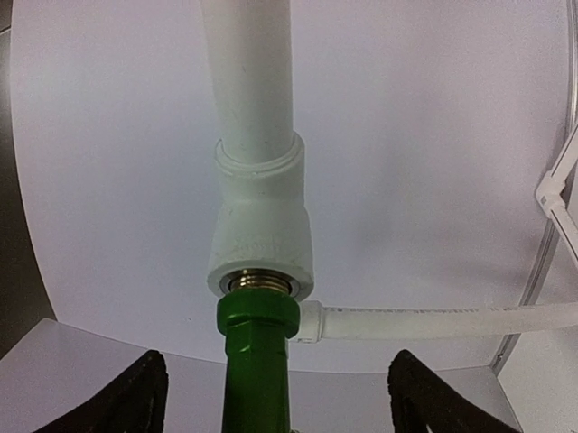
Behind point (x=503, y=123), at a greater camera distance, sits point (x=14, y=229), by 0.177 m.
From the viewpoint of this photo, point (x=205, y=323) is 0.489 m away.
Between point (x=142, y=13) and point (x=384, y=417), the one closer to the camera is point (x=142, y=13).
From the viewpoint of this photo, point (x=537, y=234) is 0.368 m away.
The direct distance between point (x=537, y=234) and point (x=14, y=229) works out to 1.005 m.
